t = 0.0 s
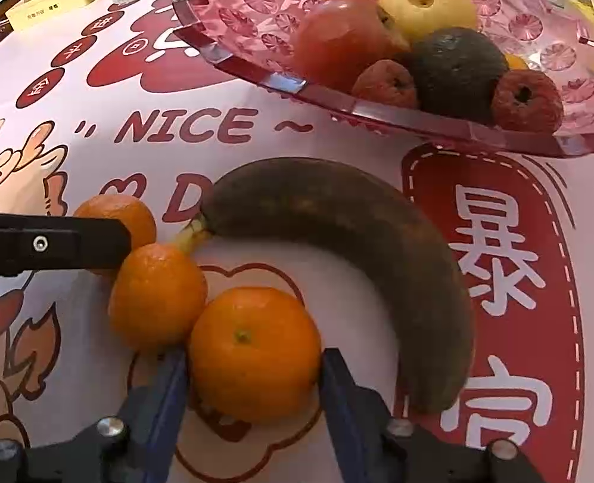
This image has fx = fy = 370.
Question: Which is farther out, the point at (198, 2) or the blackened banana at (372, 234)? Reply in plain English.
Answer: The point at (198, 2).

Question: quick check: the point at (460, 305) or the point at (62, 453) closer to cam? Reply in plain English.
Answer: The point at (62, 453) is closer.

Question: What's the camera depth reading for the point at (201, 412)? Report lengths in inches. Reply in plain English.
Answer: Around 5 in.

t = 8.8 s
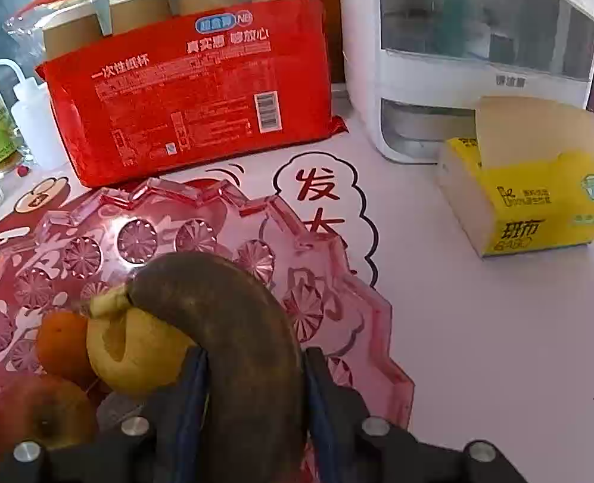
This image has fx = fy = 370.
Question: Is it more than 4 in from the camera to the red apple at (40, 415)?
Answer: yes

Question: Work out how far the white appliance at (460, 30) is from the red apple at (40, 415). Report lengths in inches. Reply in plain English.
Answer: The distance is about 15 in.

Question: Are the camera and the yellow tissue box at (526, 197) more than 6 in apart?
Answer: yes

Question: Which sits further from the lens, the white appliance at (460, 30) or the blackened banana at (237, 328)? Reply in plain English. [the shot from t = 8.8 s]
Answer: The white appliance is the more distant one.

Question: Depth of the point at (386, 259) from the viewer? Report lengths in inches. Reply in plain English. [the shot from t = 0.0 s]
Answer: The depth is 5 in.

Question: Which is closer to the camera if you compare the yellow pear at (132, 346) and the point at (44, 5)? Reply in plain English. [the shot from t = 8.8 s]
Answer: The nearer one is the yellow pear at (132, 346).

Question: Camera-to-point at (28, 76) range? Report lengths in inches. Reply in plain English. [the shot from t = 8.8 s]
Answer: About 14 in.

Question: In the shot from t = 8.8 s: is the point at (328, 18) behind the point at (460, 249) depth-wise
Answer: yes

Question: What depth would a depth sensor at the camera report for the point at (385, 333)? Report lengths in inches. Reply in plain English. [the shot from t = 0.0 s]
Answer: About 5 in from the camera.

